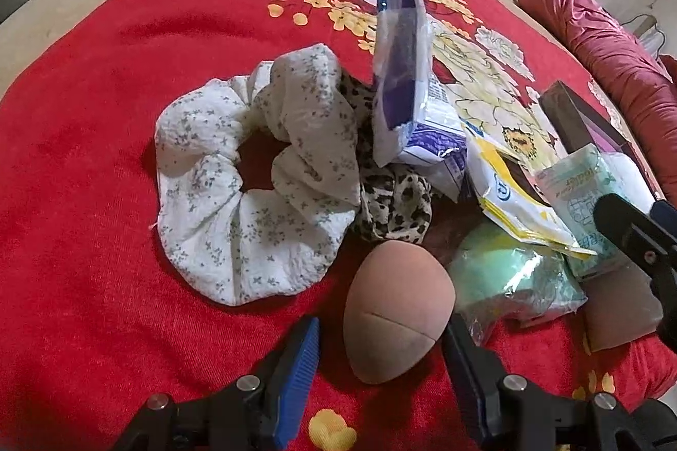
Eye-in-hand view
the beige makeup sponge at 402,295 width estimate ... 3.3cm
the white scrunchie at 238,246 depth (from camera) ... 9.7cm
